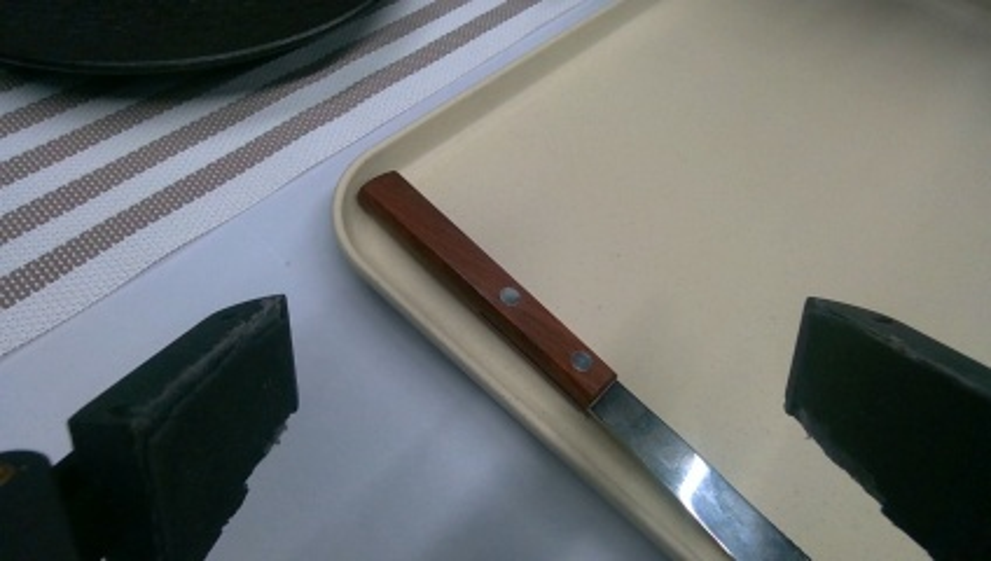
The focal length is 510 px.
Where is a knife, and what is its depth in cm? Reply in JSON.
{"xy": [417, 225], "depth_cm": 15.9}
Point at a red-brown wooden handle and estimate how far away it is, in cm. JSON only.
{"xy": [452, 255], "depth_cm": 15.4}
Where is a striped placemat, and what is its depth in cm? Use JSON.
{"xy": [143, 157], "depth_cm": 17.7}
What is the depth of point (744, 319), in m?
0.166
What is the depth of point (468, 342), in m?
0.149
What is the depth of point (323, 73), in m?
0.212
